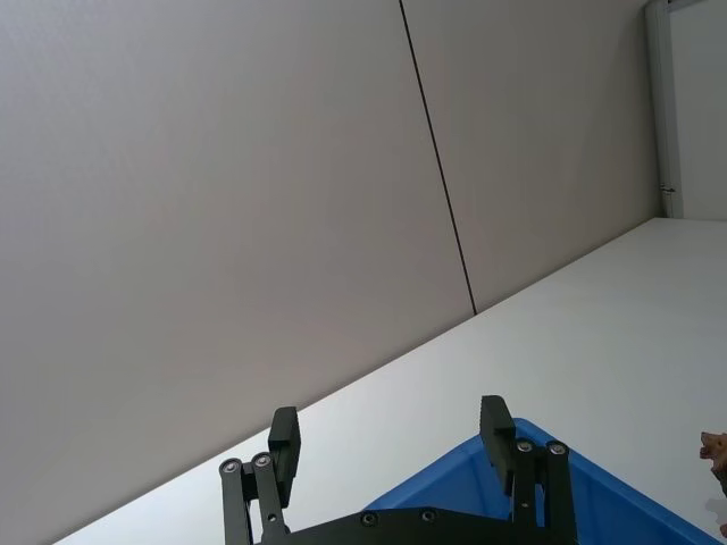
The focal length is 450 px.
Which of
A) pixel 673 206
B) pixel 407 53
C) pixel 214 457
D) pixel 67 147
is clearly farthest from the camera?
pixel 673 206

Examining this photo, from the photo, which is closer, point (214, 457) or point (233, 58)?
point (233, 58)

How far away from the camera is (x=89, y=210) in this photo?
434 millimetres

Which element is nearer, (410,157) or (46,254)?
(46,254)

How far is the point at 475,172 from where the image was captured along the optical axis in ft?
2.088

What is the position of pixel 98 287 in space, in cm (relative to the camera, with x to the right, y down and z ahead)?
(-26.8, 2.2, 44.6)

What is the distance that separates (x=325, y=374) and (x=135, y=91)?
0.385 meters

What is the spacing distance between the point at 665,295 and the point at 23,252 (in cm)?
72.6

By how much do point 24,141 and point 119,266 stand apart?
13.8 cm

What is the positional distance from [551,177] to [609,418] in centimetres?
40.8

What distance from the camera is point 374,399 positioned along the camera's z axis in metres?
0.543

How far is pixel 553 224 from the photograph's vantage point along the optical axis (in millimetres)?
720

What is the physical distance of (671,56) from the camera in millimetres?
692

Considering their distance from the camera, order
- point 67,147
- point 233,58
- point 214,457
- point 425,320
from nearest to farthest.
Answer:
point 67,147, point 233,58, point 214,457, point 425,320

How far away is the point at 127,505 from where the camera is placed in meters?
0.481

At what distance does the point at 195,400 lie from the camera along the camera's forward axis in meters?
0.508

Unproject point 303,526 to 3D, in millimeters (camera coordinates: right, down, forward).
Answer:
(-54, 229, 390)

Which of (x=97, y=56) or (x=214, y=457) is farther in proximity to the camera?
(x=214, y=457)

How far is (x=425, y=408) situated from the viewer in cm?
49.8

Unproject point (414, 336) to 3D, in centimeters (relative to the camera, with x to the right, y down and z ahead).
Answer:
(6.9, 10.0, 63.4)

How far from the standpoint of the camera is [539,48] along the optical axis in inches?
25.45

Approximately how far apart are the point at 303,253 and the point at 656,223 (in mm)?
651

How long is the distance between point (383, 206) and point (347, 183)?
0.192 feet
